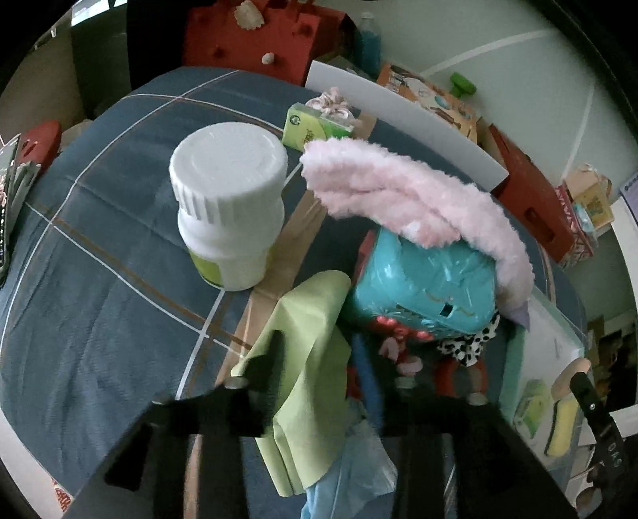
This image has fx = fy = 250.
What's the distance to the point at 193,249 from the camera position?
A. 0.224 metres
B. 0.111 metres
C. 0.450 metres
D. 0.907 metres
B. 0.111 metres

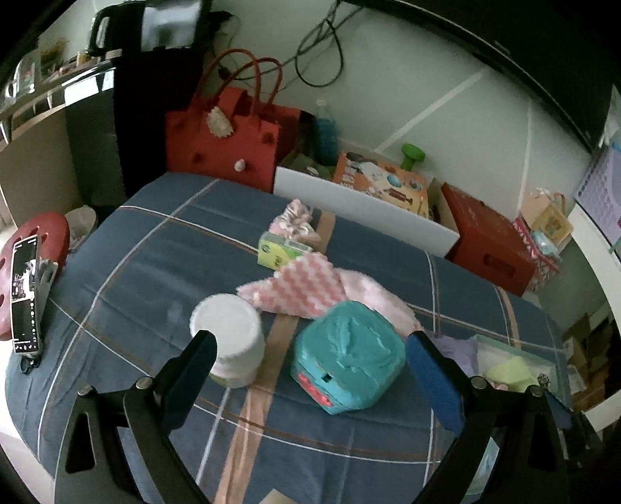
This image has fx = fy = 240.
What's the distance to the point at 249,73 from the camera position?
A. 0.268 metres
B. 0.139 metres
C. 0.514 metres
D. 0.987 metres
C. 0.514 metres

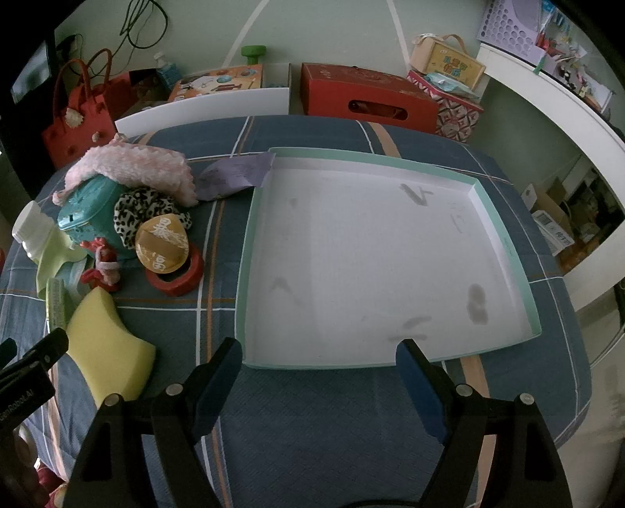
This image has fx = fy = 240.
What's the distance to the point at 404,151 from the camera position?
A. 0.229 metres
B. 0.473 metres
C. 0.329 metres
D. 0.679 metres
C. 0.329 metres

